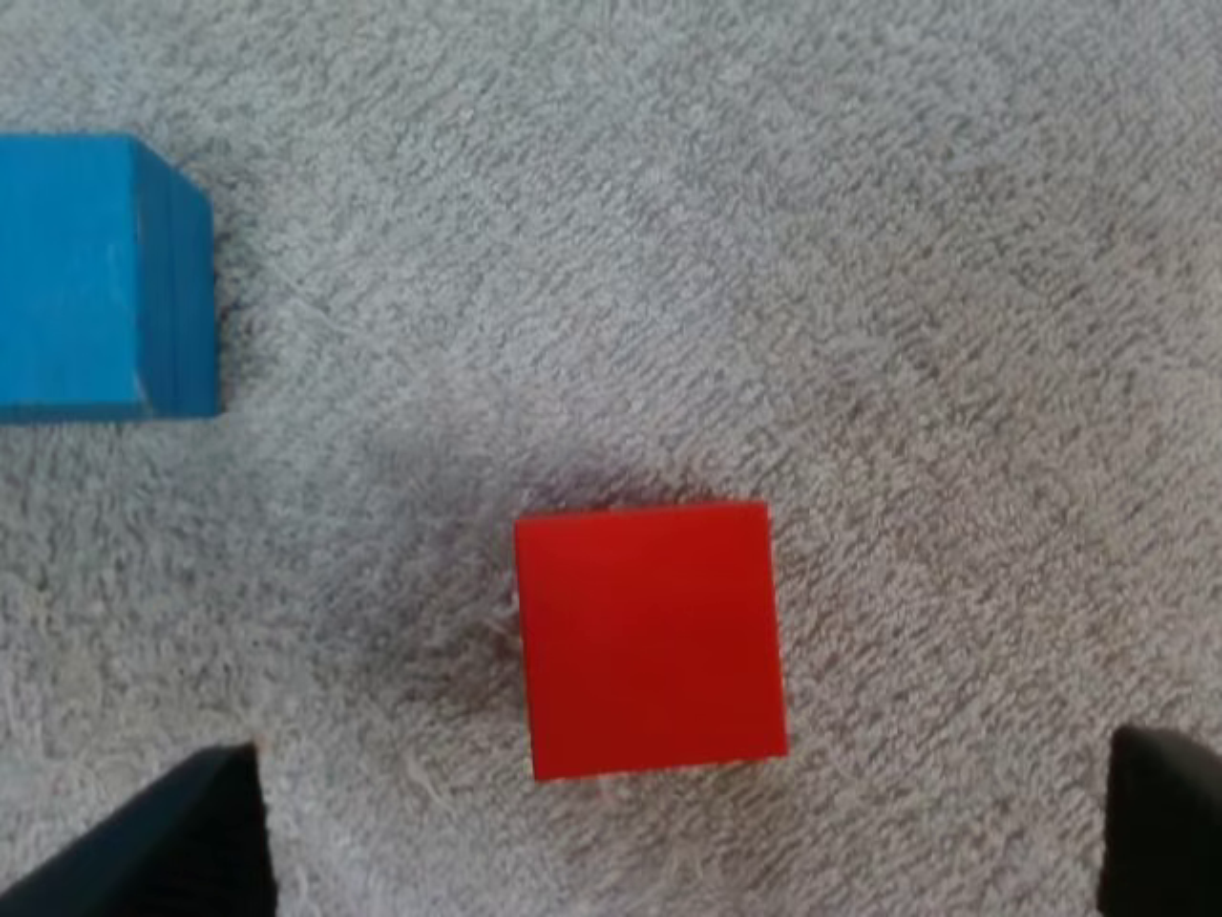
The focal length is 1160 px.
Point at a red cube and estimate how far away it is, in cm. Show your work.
Location: (650, 637)
Opposite edges: (640, 508), (661, 769)
Span in the image = sqrt((661 - 640)**2 + (769 - 508)**2) = 262 px
Physical span ~ 4.0 cm
Depth = focal length * physical span / span in the image = 1160 * 4.0 / 262 = 17.7 cm
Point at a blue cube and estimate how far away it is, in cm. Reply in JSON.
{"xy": [94, 279], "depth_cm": 15.5}
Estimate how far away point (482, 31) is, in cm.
21.8
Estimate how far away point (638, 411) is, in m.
0.22
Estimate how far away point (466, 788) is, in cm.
21.1
